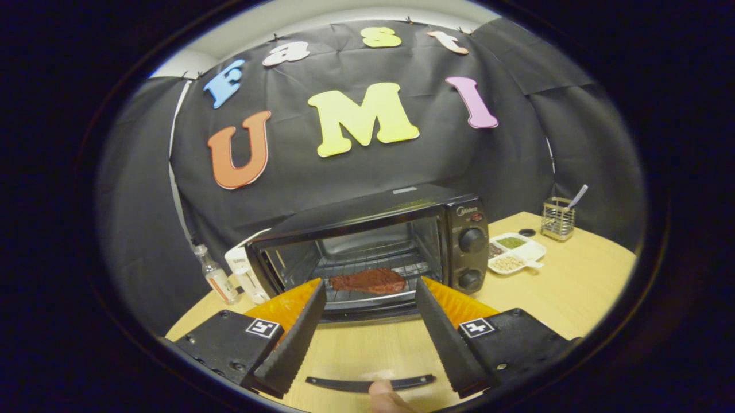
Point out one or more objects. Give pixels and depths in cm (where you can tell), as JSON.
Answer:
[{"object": "light wooden table", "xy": [574, 287]}, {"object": "black toaster oven", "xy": [390, 246], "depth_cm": 43.7}, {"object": "wire rack", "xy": [367, 261]}, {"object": "small clear bottle", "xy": [217, 278]}]

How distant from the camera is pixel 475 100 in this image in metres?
0.545

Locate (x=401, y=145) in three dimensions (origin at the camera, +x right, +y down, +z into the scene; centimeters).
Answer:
(9.9, -25.1, 59.5)

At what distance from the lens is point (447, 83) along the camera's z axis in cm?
54.5

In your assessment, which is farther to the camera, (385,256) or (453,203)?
(385,256)

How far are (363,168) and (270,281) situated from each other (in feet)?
1.585

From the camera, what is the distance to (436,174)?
60.7cm

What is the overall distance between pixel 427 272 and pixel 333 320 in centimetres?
18.6

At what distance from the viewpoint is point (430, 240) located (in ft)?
0.917

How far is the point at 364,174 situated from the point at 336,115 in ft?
0.906

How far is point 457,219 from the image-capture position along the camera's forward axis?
0.205 metres

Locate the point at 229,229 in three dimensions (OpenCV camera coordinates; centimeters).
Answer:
(-58.2, 9.6, 57.8)

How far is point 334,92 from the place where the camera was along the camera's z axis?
558mm

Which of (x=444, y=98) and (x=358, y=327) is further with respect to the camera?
(x=444, y=98)

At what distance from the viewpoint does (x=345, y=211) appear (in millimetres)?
304

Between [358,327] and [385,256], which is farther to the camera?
[385,256]

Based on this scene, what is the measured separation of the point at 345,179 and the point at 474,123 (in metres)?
0.559

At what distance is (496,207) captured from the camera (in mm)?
634
